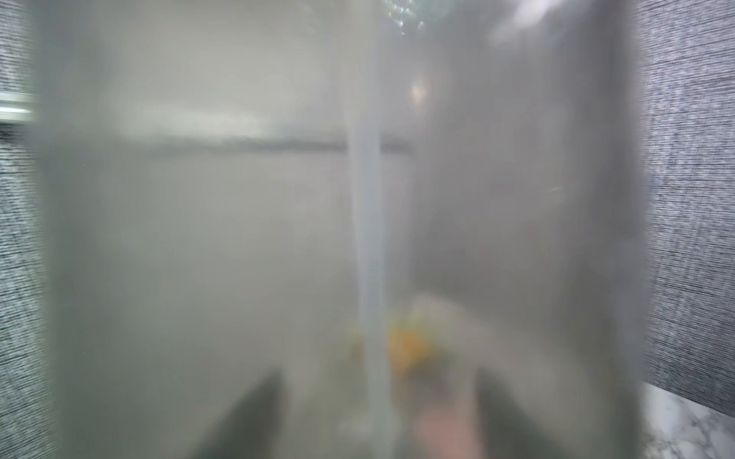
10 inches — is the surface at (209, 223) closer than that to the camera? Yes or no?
No.
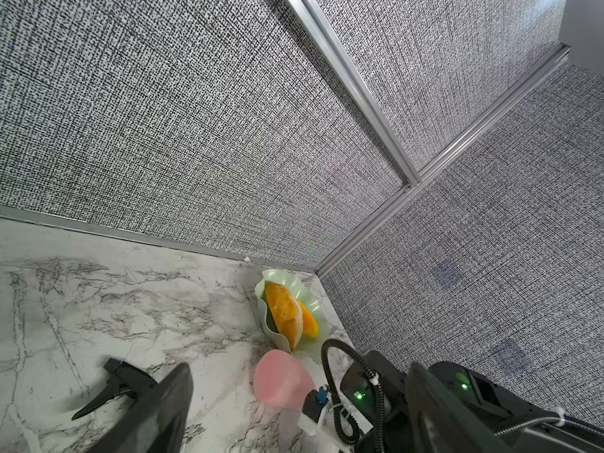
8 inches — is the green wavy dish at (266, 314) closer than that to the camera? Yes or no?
No.
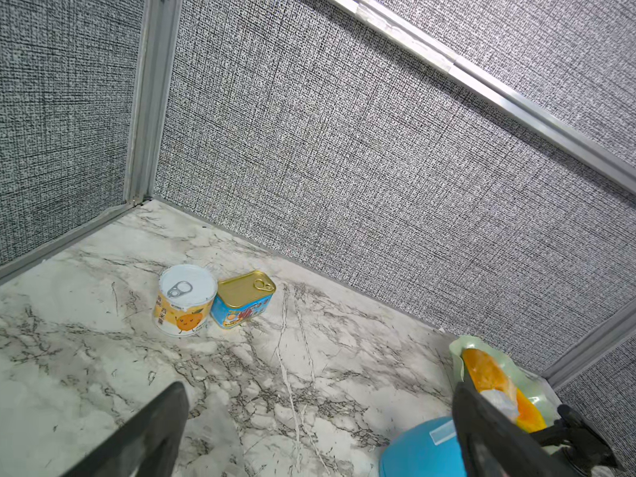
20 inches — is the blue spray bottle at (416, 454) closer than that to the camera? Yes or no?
Yes.
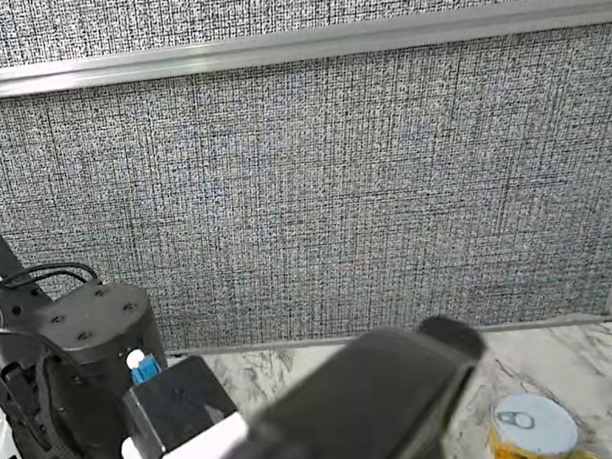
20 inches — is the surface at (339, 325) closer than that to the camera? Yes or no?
No.
